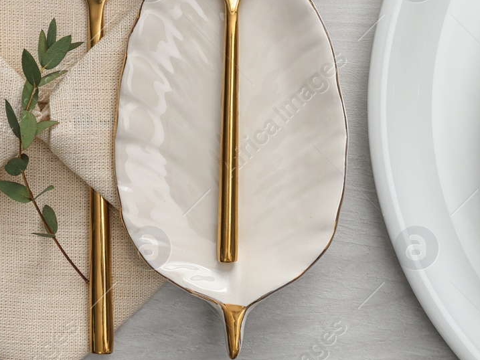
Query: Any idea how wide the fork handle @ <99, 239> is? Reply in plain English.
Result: From the image, the width of the fork handle @ <99, 239> is estimated at 0.008 m.
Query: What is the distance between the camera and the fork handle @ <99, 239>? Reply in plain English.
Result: The distance from the camera to the fork handle @ <99, 239> comes out to 0.312 m.
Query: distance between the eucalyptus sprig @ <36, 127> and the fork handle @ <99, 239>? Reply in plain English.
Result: The distance of the eucalyptus sprig @ <36, 127> from the fork handle @ <99, 239> is about 0.053 m.
